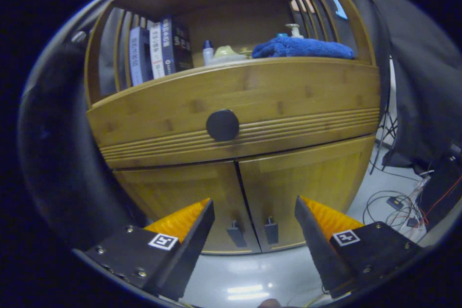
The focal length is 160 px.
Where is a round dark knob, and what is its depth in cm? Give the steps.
Position in the image: (222, 125)
Edges: (205, 125), (238, 125)
Size in pixels = 238 - 205 = 33 px
Actual size ≈ 4.1 cm
Distance from the camera = focal length * actual size / size in pixels = 160 * 4.1 / 33 = 19.9 cm
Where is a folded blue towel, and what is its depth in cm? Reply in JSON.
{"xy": [302, 48], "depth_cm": 21.1}
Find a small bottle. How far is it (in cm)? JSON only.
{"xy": [207, 51], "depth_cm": 37.6}
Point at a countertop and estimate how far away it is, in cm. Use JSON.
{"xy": [231, 64], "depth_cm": 17.9}
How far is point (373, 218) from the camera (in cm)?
56.4
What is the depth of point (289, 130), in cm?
22.5
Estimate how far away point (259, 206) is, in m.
0.301
